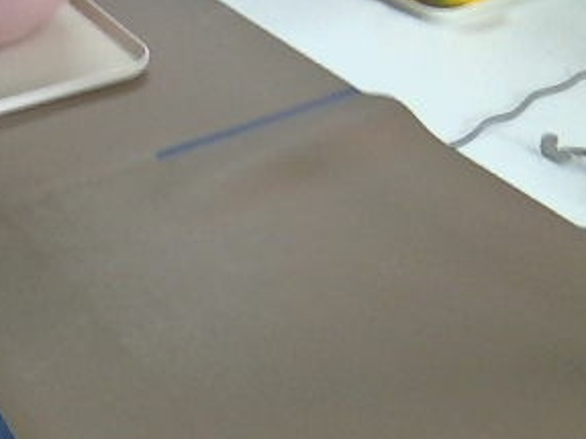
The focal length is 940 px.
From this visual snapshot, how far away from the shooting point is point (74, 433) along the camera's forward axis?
48.1 cm

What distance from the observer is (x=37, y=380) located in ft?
1.667

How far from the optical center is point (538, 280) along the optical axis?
2.008ft

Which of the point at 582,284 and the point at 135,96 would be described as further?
the point at 135,96

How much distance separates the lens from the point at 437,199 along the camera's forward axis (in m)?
0.678

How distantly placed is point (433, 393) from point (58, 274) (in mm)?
239

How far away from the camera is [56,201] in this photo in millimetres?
646

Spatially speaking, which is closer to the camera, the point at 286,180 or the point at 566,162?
the point at 286,180

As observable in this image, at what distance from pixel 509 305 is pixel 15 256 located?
0.310m

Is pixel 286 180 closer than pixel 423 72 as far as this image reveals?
Yes

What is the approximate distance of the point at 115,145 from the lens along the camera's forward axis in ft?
2.319

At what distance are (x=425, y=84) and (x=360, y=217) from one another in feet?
1.349

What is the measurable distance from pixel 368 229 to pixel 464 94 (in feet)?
1.352

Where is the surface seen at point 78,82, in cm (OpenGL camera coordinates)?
(-17.6, 11.3, -76.8)

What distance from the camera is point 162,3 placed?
91.9cm

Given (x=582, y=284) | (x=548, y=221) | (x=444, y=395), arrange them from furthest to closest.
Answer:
1. (x=548, y=221)
2. (x=582, y=284)
3. (x=444, y=395)

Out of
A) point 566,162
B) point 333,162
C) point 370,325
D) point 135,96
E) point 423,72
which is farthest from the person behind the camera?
point 423,72

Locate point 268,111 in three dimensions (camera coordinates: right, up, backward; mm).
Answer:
(-20, 86, -762)

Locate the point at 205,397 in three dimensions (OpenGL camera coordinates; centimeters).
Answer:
(-4.8, -9.7, -50.9)

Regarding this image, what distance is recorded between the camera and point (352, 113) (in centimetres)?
76.6

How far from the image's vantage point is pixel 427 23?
1.153 metres

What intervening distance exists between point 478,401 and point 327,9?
0.741m

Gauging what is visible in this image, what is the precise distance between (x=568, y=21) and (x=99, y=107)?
0.651 metres
